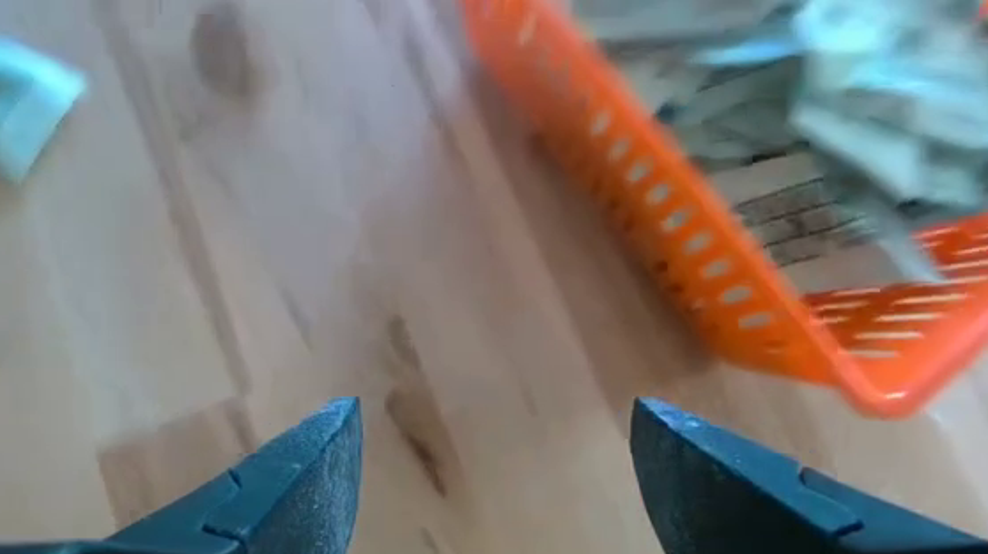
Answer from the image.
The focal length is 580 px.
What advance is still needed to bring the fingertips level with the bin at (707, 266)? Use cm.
2.9 cm
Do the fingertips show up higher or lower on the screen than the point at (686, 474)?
higher
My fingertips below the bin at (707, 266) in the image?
yes
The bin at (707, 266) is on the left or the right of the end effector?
right
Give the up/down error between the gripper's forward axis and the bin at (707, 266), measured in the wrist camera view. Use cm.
2.2 cm up
